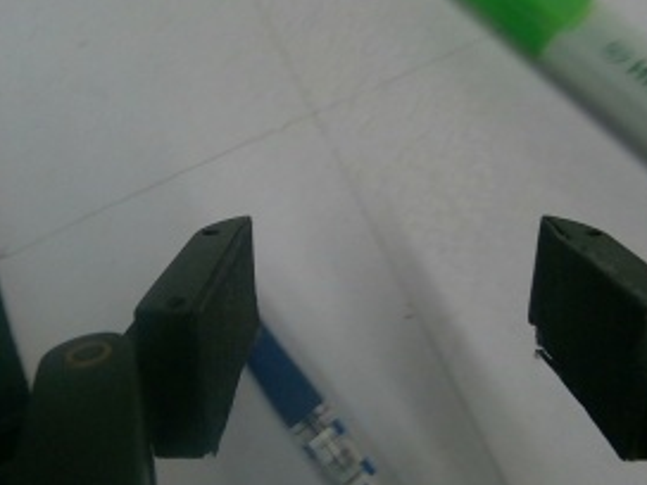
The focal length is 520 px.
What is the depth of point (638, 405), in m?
0.072
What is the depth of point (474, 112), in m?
0.165
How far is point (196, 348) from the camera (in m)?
0.070
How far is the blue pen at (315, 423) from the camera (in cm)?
12.4
